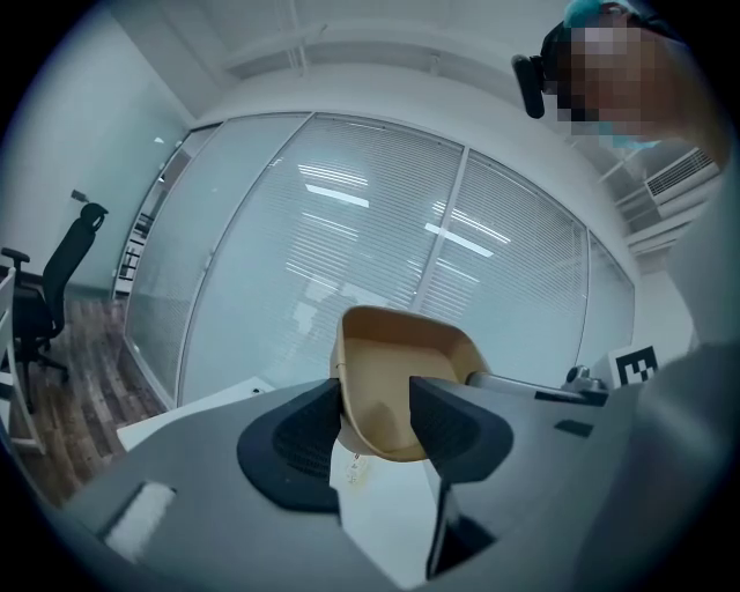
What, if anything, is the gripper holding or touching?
The gripper appears to be holding a tan, open container between its two dark jaws.
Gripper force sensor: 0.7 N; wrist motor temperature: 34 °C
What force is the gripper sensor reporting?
The gripper force sensor reports 0.7 N.
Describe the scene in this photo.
This is a wide, fisheye view of an office-like room with large glass panels, blinds and a wood-look floor. A gripper is in the foreground with a tan container between its jaws, and a black office chair stands on the left. A person whose face is blurred out is at the upper right.
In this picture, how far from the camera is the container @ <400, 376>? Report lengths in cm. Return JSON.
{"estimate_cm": 13.9}
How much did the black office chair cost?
I can't tell the chair's price from the photo.
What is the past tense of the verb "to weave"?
Wove
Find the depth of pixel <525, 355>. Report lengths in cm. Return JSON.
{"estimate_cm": 67.4}
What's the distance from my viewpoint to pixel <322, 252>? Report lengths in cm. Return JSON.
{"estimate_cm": 77.1}
